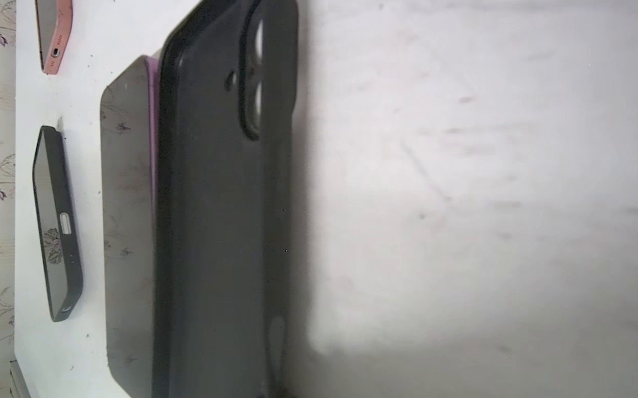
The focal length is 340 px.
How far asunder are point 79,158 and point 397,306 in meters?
0.26

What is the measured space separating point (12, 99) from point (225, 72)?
2.032 ft

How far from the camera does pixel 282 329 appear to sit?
0.301 ft

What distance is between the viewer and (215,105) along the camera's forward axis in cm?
11.3

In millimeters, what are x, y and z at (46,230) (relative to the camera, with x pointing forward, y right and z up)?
(259, -230, -24)

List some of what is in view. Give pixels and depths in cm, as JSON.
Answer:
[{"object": "table", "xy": [519, 180], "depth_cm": 6.4}, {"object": "phone case", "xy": [215, 234], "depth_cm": 11.2}]

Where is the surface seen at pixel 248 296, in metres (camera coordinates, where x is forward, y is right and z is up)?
(0.101, -0.022, -0.028)

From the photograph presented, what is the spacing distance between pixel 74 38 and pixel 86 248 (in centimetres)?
15.4

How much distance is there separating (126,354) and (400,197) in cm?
15.5

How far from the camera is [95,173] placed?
21.3 centimetres

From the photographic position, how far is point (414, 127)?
0.07 metres

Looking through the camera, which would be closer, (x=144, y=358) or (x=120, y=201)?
(x=144, y=358)

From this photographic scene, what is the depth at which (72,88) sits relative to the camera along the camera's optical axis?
253 mm

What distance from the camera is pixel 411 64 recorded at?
76 millimetres

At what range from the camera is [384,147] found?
7.9 cm

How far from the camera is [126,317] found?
0.16m

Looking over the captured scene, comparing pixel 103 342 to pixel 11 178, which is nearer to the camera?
pixel 103 342

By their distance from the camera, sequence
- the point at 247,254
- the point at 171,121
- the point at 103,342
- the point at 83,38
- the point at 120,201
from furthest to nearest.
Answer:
the point at 83,38 → the point at 103,342 → the point at 120,201 → the point at 171,121 → the point at 247,254
